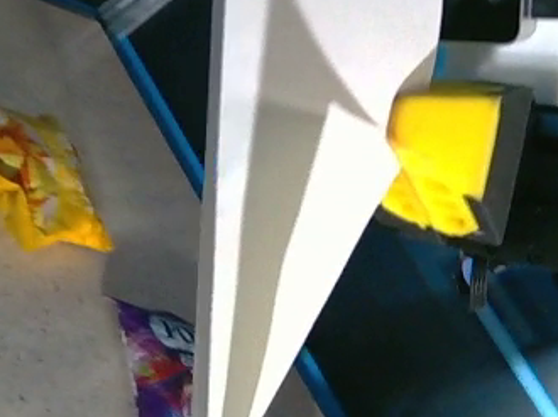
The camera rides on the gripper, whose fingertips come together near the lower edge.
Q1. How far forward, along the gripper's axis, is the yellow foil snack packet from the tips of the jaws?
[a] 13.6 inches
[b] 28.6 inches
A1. [a]

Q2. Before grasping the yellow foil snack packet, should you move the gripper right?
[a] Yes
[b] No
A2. [b]

